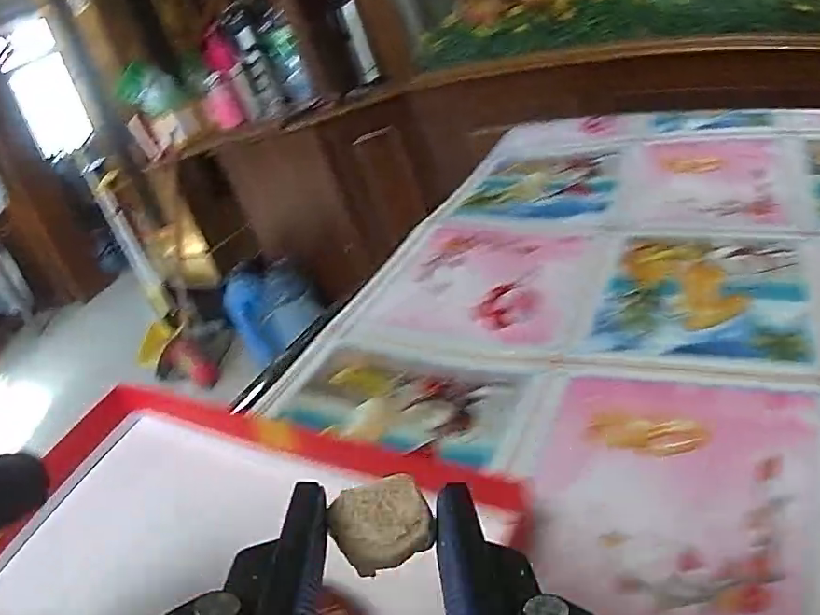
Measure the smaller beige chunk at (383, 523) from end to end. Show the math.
Actual size ≈ 2.0 cm
Edges: (336, 541), (428, 508)
Size in the image = sqrt((428 - 336)^2 + (541 - 508)^2) = 98 px
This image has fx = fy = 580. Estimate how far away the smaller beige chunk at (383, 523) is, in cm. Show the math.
Depth = focal length * actual size / size in the image = 580 * 2.0 / 98 = 11.8 cm
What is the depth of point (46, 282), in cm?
338.1
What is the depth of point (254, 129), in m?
1.48
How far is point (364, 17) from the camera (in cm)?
126.3
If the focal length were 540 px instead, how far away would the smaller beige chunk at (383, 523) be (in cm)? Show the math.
Depth = focal length * actual size / size in the image = 540 * 2.0 / 98 = 11.0 cm
